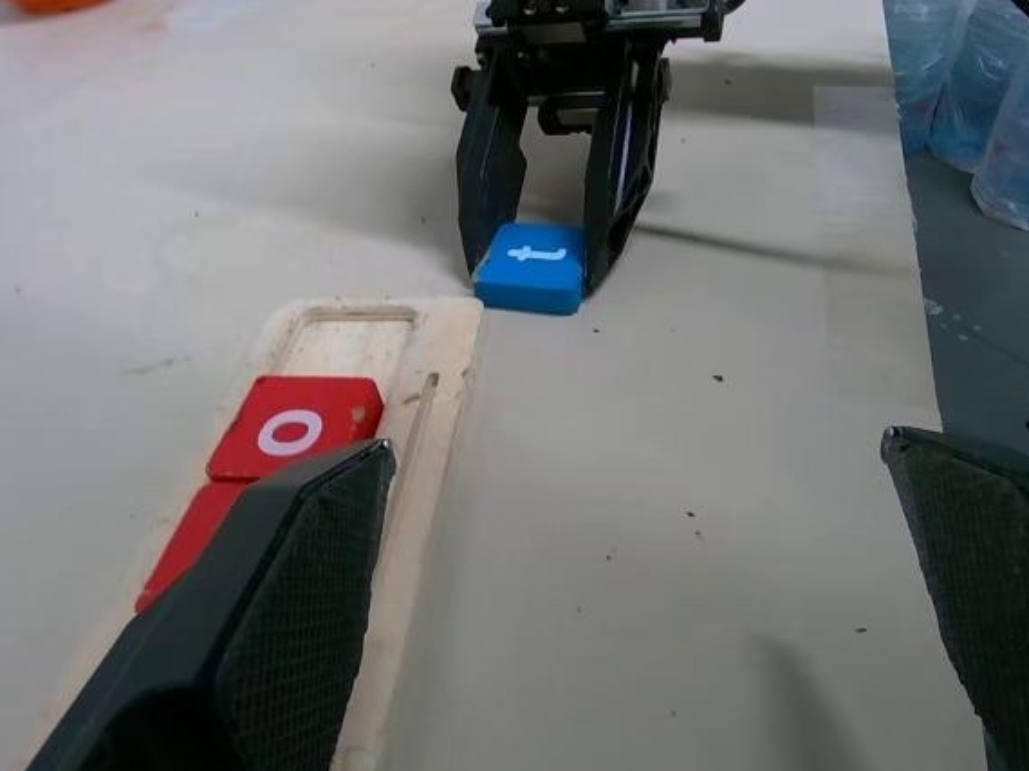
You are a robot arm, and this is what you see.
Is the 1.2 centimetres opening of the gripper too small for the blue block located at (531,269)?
yes
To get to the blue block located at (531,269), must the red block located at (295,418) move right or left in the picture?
right
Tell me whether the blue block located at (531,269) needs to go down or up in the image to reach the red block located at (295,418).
down
